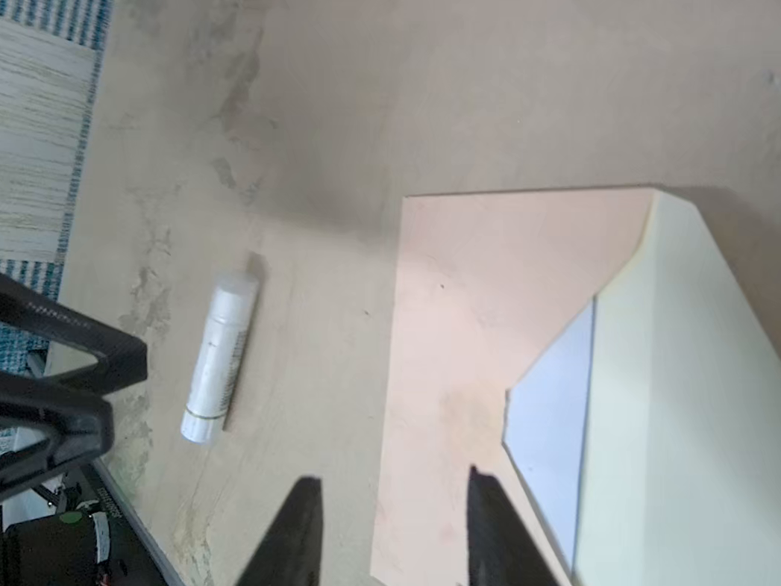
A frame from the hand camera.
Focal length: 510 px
Q1. If the photo were rotated 180 degrees, which side of the white tube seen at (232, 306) would the pale pink envelope be on, left or right?
A1. left

Q2. Does the left side of the frame lie nearer to the white tube than the right side does?
A2. yes

Q3. Turning the photo 90 degrees so its left edge becomes the bottom, would the pale pink envelope be below or above the gripper?
A3. above

Q4. If the camera may only move in a straight line, which of the white tube or the pale pink envelope is the shorter trip to bump?
A4. the pale pink envelope

